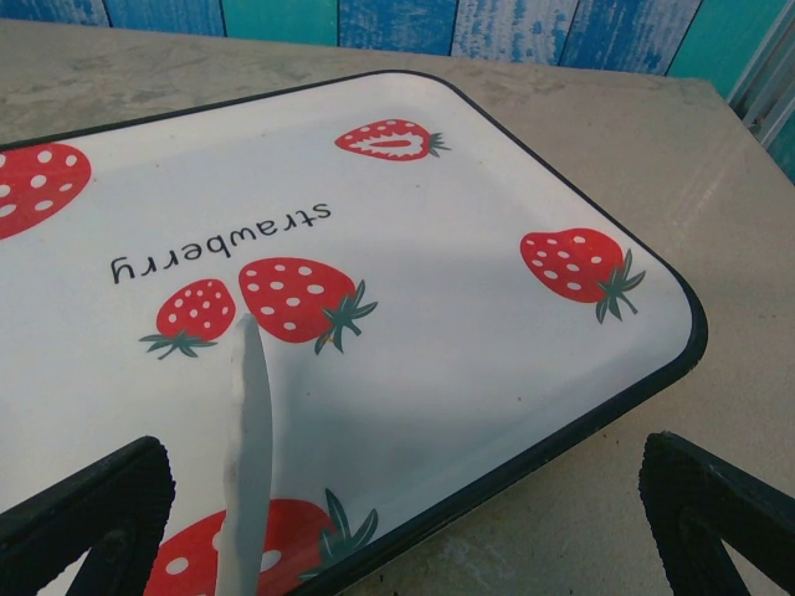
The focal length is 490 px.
| the strawberry-printed tray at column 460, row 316 along-axis offset from the jaw tips (centimetres) | 12 |
| depth at the printed strawberry at column 580, row 263 (centimetres) | 24 |
| lateral move to align with the printed strawberry at column 580, row 263 (centimetres; use signs: + is right) | 9 |
| the strawberry-printed tray L/R of the fingertips | right |
